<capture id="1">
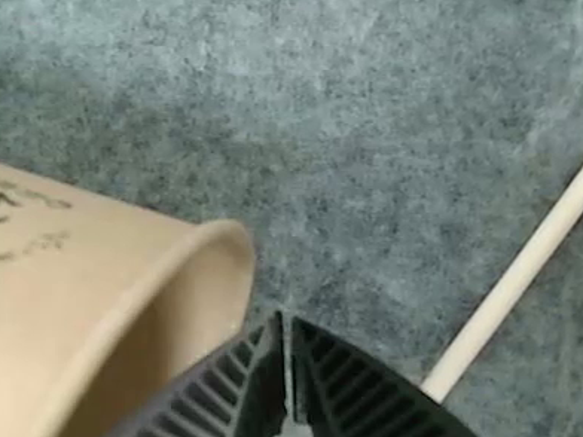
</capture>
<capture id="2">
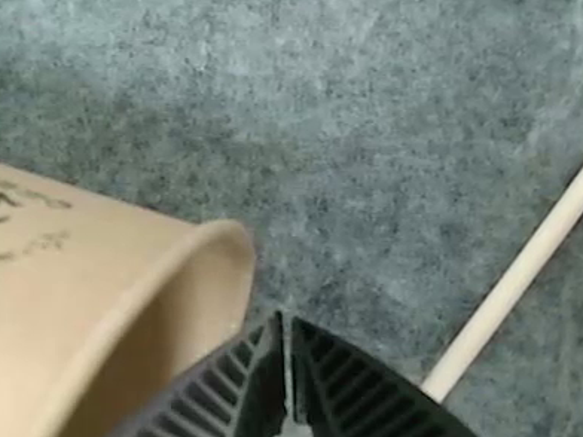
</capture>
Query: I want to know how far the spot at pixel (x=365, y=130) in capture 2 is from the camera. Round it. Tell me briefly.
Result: 15 centimetres.
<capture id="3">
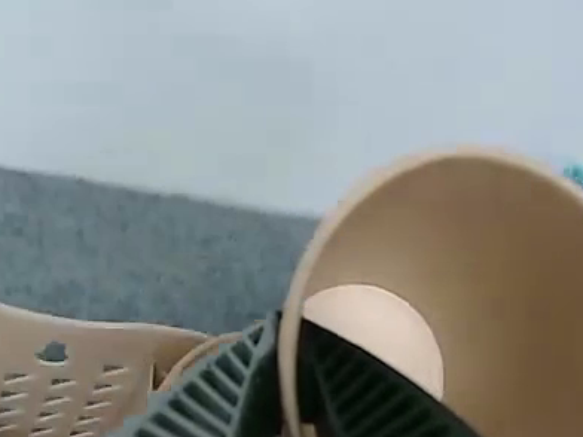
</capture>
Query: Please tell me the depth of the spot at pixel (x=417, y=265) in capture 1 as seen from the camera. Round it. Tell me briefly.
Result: That's 15 centimetres.
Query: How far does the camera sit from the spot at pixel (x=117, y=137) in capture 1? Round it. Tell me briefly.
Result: The depth is 15 centimetres.
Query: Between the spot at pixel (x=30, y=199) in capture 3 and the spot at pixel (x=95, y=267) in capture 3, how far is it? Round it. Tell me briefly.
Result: That's roughly 6 centimetres.
